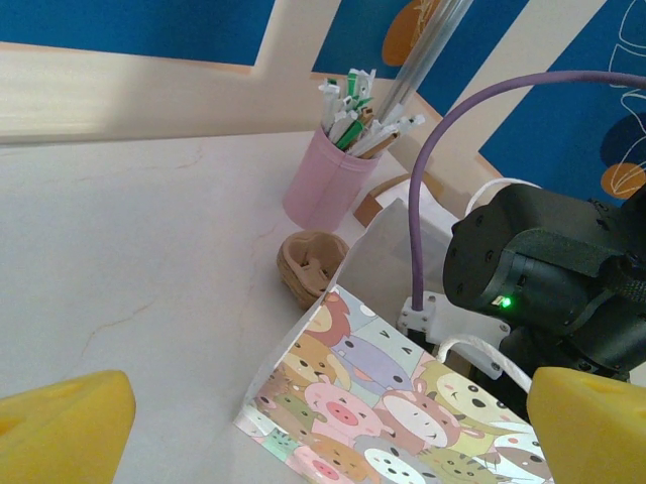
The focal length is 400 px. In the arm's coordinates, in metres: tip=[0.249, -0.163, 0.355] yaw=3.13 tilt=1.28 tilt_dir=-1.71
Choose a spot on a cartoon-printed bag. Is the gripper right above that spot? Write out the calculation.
Cartoon-printed bag: at (350, 403)
Going straight down, the gripper lands: below the image
Gap right in the image: about 0.086 m
Gap up in the image: about 0.076 m
Image right, in the arm's axes = (cos(yaw), sin(yaw)) = (cos(3.13), sin(3.13)) = (-1.000, 0.012)
Image up, in the arm's axes = (-sin(yaw), cos(yaw)) = (-0.012, -1.000)
Move = gap right * image right + gap up * image up = 0.086 * (-1.000, 0.012) + 0.076 * (-0.012, -1.000) = (-0.087, -0.075) m
Target = tip + move = (0.249, -0.163) + (-0.087, -0.075) = (0.162, -0.238) m
Length of the move = sqrt((-0.087)^2 + (-0.075)^2) = 0.115 m
Lined up (within 0.02 m)? 0.115 >= 0.02, so no
